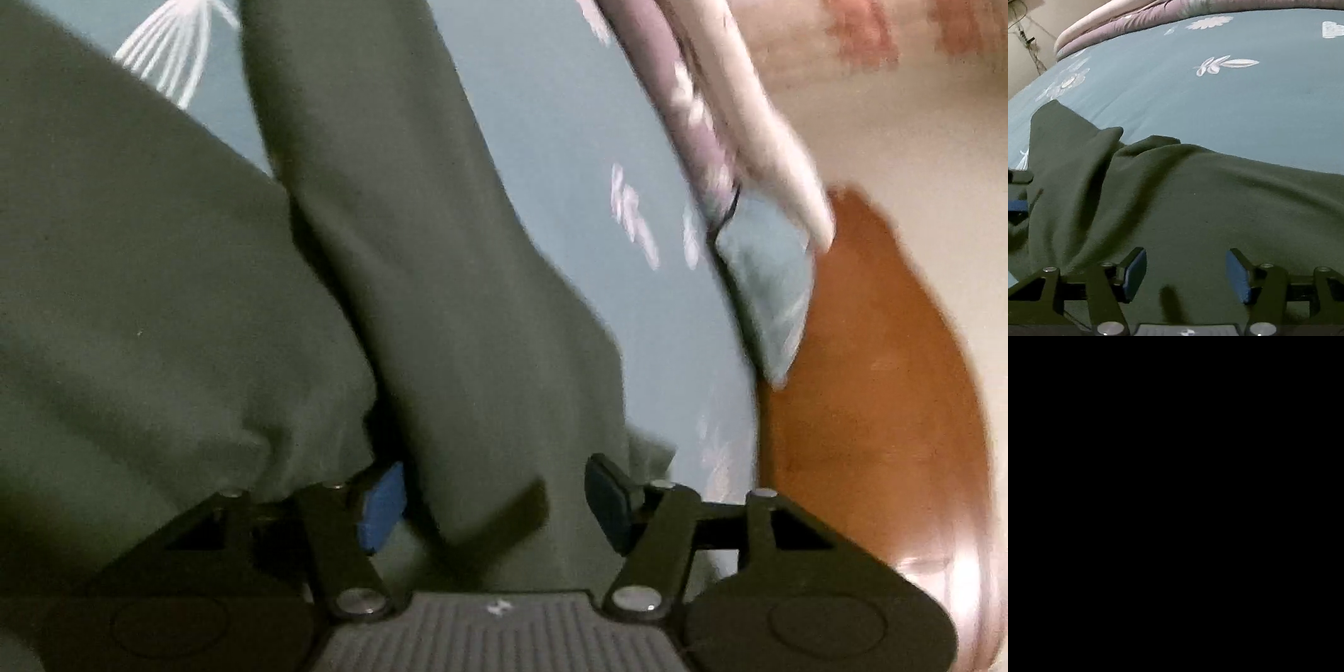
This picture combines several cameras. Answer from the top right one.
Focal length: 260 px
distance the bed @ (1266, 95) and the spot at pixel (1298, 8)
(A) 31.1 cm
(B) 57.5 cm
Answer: B
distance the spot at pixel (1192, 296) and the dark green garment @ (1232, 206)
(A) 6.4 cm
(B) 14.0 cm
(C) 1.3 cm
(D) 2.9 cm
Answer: A
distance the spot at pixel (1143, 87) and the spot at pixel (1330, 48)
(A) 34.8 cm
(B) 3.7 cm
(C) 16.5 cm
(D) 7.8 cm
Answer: A
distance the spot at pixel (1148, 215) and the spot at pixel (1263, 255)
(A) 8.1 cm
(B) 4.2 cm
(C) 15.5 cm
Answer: A
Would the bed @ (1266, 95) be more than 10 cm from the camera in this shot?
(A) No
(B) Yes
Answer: B
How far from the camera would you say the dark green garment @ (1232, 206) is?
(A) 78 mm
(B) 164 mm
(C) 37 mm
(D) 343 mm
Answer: B
